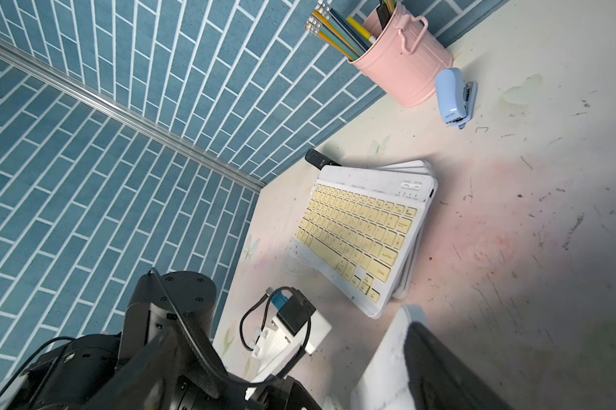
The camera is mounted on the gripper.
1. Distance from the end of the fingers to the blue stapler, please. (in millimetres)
323
